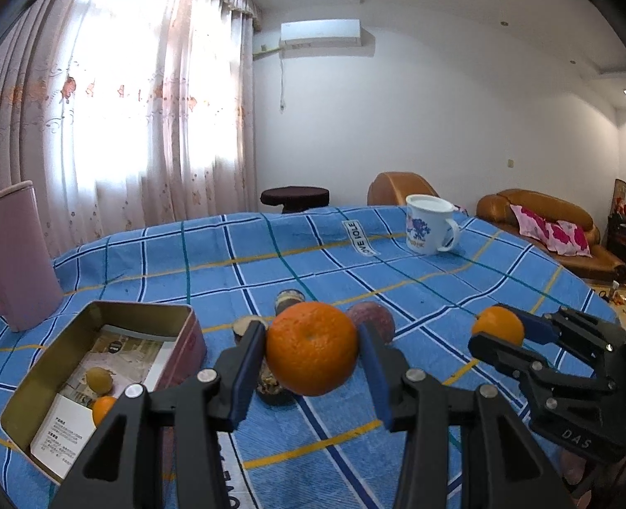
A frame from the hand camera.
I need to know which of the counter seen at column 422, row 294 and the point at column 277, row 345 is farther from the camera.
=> The counter seen at column 422, row 294.
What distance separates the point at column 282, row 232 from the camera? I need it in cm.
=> About 44 cm.
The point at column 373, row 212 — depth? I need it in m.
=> About 0.52 m.
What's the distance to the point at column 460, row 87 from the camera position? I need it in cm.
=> About 191 cm.
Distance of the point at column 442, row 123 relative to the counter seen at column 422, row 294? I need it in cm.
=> About 257 cm.
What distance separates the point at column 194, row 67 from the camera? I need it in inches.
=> About 50 in.
